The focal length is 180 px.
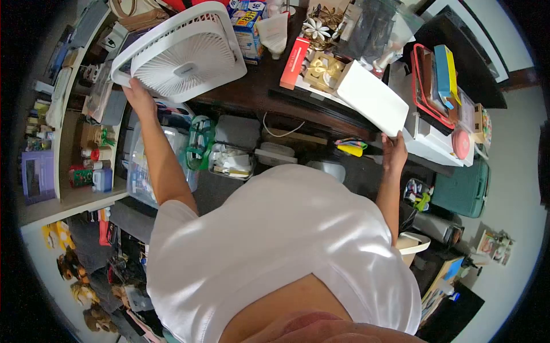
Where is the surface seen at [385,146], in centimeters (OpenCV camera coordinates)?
(28.5, -5.2, 43.4)

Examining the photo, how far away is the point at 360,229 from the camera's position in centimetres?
19.7

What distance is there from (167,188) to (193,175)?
0.877m

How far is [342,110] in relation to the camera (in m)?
0.481

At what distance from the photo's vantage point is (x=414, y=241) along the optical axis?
3.080 ft

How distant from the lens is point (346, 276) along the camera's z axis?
0.158 meters

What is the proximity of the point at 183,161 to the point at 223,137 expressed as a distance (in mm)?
282

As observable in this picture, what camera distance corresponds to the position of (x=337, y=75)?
42.7cm

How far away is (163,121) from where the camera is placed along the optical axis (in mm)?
1117

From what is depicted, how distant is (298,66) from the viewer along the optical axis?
1.359 ft

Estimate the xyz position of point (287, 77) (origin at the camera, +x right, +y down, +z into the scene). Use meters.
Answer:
(0.009, -0.226, 0.415)

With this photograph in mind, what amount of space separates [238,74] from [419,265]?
5.936 ft

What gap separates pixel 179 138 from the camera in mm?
839

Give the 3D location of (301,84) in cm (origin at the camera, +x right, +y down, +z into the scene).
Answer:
(5.1, -22.8, 46.0)

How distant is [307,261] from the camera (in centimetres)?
16.8
